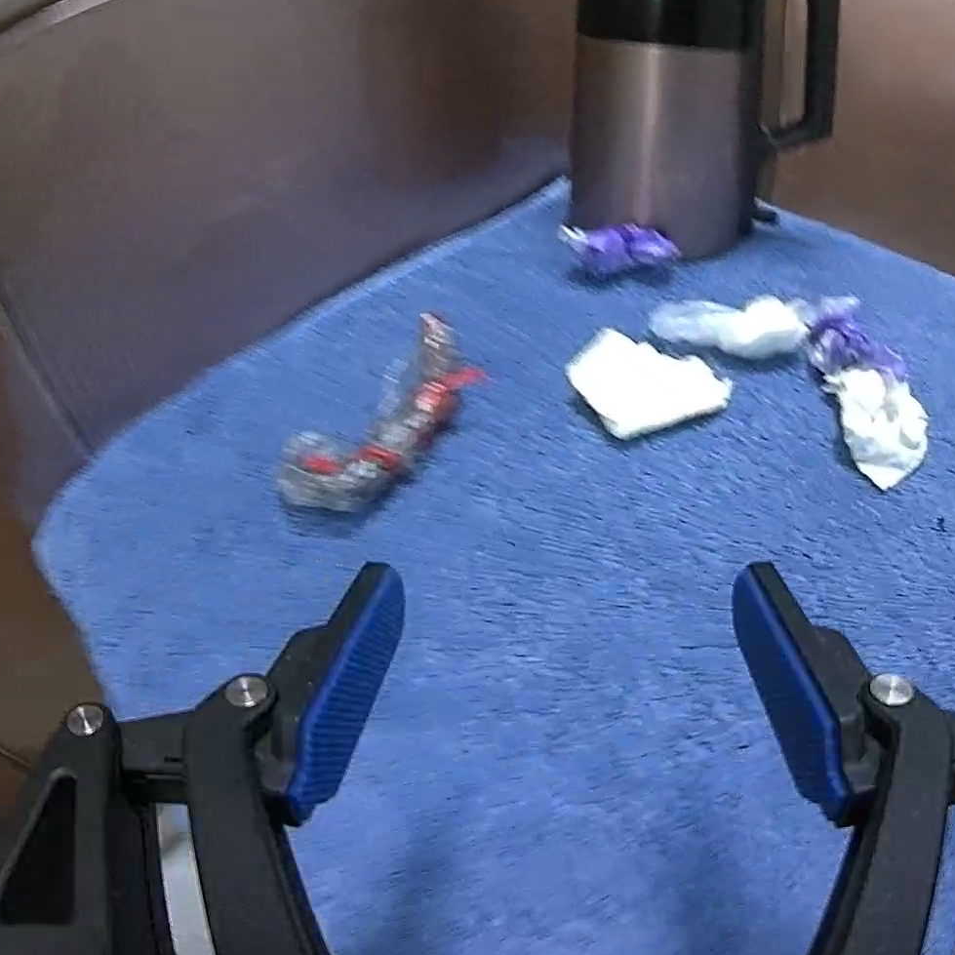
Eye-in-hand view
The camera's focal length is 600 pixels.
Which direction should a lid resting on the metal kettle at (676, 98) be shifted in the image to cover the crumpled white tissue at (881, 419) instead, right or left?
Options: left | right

right

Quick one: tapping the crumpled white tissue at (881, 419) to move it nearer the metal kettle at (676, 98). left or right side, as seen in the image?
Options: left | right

right

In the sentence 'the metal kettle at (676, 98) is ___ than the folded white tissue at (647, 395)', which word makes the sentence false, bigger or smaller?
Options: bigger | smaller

smaller

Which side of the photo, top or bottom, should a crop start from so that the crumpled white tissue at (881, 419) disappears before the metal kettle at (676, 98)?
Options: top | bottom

bottom

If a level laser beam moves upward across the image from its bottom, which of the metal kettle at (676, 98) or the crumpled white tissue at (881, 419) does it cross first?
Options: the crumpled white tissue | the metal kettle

the crumpled white tissue

